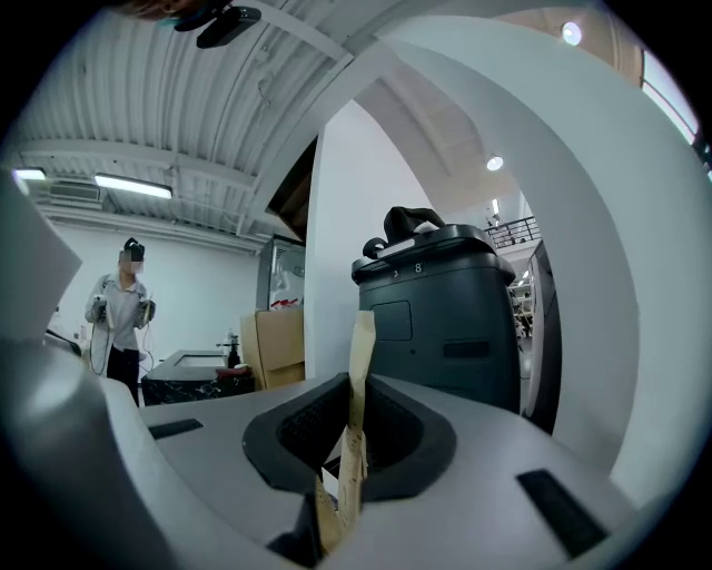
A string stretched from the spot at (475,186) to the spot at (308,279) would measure 595.2 centimetres.
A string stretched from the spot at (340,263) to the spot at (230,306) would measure 276.3 centimetres.
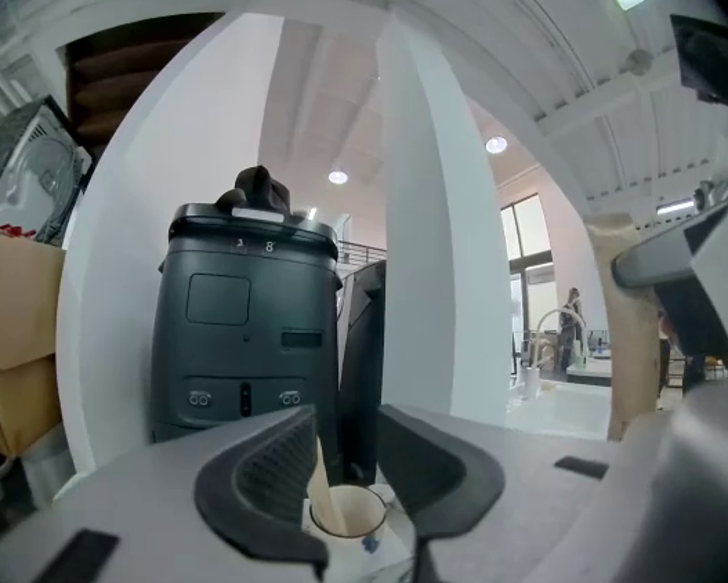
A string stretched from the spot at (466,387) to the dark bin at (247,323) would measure 49.7 centimetres.
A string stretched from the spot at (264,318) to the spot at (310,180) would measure 593.1 centimetres.
